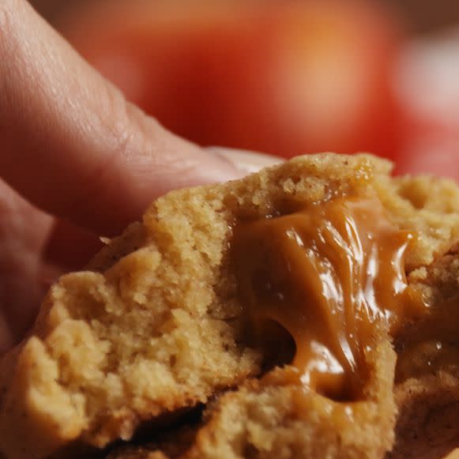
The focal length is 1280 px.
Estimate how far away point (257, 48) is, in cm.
28.1
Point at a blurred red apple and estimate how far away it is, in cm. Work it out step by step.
Pixel: (249, 56)
Edge pixels: (63, 20), (393, 85)
Size in pixels = √((393 − 63)² + (85 − 20)²) = 336 px
Physical size ≈ 7.5 cm
Depth = focal length × physical size / size in pixels = 1280 × 7.5 / 336 = 28.6 cm
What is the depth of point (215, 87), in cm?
28.1
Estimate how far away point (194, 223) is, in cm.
13.4
